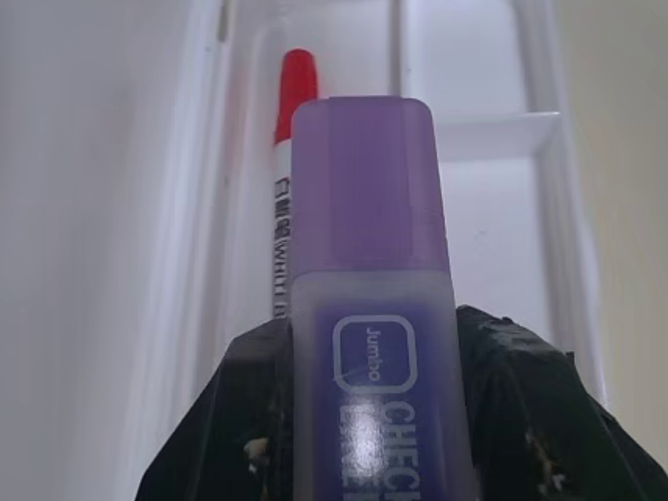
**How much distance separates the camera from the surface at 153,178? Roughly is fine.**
About 15 cm.

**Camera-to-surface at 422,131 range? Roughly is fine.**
About 10 cm.

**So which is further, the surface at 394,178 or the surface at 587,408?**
The surface at 394,178.

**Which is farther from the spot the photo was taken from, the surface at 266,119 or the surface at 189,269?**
The surface at 266,119.

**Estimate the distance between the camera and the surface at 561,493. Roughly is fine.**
About 6 cm.

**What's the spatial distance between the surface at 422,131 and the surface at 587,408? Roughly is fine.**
About 5 cm.

